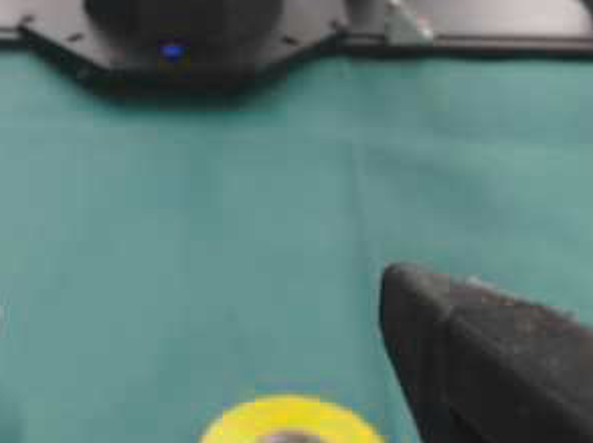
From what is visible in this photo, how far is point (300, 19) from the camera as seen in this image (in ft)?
2.63

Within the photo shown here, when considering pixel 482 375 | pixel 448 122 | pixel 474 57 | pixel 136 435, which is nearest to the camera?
pixel 482 375

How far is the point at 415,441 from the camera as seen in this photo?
1.771 feet

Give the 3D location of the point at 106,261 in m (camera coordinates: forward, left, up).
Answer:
(0.621, 0.092, -0.020)

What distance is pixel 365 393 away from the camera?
562 millimetres

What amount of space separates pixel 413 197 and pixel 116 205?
15.7 centimetres

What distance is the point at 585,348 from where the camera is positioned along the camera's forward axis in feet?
0.41

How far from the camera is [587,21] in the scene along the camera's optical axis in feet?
2.84

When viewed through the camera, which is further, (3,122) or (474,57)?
(474,57)

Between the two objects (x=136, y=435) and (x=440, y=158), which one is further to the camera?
(x=440, y=158)

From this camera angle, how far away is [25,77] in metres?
0.76

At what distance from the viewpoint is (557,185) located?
0.71m

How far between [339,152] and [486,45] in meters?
0.15

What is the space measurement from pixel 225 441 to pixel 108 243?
0.16m

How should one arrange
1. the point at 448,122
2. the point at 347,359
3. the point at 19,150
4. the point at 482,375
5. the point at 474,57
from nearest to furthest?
the point at 482,375 < the point at 347,359 < the point at 19,150 < the point at 448,122 < the point at 474,57

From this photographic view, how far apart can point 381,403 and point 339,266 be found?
0.10m

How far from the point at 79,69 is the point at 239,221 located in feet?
0.55

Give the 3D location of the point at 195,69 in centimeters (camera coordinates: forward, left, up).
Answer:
(74.8, 5.9, 8.8)

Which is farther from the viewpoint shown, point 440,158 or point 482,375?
point 440,158

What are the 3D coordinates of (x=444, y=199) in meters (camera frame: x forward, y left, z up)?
(0.690, -0.077, 0.012)

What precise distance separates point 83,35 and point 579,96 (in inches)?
11.79

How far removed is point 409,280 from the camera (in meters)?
0.16

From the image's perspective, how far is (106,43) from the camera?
2.495 feet
